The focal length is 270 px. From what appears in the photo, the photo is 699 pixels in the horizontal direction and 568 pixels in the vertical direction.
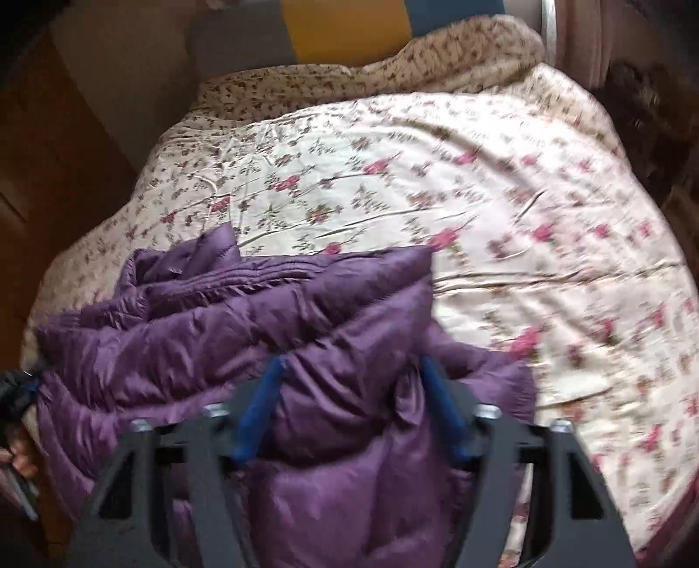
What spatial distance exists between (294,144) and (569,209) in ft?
1.152

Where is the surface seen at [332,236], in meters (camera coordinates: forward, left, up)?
(0.238, 0.015, 0.052)

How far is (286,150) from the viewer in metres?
0.323

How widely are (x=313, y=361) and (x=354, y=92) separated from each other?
2.706ft

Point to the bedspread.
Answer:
(524, 244)

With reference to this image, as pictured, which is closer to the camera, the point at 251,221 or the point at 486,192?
the point at 486,192

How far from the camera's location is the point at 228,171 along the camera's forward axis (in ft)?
1.084

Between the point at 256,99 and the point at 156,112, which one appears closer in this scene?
the point at 256,99

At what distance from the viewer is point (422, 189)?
24.3 cm

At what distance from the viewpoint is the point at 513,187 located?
22.2cm

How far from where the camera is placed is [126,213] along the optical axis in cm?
36.4

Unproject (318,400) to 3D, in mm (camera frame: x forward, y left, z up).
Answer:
(115, 14, -48)

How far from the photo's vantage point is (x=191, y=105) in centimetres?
67.3

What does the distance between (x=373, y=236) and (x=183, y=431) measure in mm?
202

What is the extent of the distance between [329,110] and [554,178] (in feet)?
1.486

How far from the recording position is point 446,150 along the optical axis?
26.2 cm

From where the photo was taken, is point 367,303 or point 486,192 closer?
point 367,303

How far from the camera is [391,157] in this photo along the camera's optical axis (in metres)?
0.273

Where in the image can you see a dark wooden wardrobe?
(53, 143)
